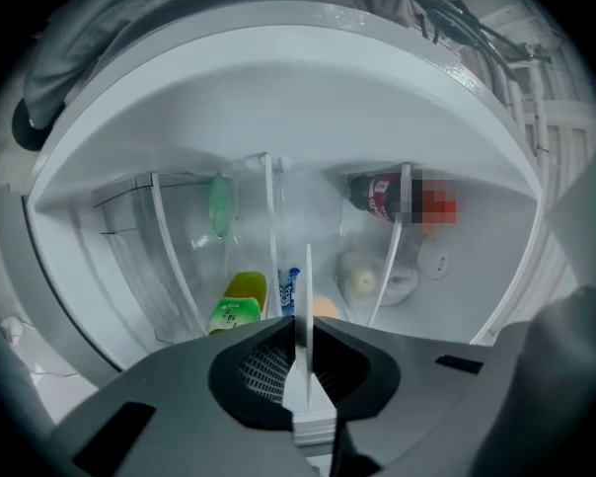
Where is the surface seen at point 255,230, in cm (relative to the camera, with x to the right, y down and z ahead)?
(-14.6, -2.7, 49.6)

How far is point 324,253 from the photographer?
21.37 inches

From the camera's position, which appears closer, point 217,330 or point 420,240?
point 217,330

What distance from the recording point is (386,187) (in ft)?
0.810

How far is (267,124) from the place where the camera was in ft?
0.315

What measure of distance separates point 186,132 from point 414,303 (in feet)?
1.982

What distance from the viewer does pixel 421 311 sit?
33.9 cm

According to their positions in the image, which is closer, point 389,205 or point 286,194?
point 389,205

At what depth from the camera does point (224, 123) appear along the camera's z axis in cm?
8.5

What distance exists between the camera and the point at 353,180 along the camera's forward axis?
40.2 centimetres

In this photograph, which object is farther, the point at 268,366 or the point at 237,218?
the point at 237,218

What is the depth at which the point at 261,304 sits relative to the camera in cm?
39.6

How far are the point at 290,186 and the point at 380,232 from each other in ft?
1.132

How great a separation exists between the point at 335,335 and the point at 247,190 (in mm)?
469

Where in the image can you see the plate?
[308, 277]

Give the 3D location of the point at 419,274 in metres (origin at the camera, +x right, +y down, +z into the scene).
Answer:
(0.364, 0.104, 0.362)

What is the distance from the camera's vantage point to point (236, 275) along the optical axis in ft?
1.510

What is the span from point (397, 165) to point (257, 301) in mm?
421
